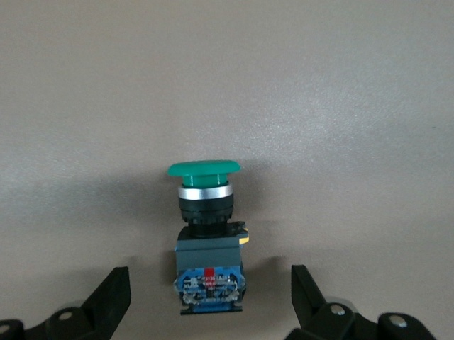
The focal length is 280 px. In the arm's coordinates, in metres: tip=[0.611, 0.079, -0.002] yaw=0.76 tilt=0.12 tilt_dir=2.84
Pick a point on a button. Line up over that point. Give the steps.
Button: pixel (205, 234)
Going straight down, the gripper lands at: (210, 270)
Error right in the picture ≈ 0.000 m
Error up in the picture ≈ 0.028 m
Picture right, in the arm's axes = (cos(yaw), sin(yaw)) = (cos(0.76), sin(0.76)) = (0.725, 0.689)
Picture up, in the arm's axes = (-sin(yaw), cos(yaw)) = (-0.689, 0.725)
Move = error right * picture right + error up * picture up = 0.000 * (0.725, 0.689) + 0.028 * (-0.689, 0.725) = (-0.019, 0.020) m
New position = tip + move = (0.611, 0.079) + (-0.019, 0.020) = (0.592, 0.099) m
Distance to move = sqrt((-0.019)^2 + 0.020^2) = 0.028 m
Already lined up (within 0.02 m)? 0.028 >= 0.02, so no
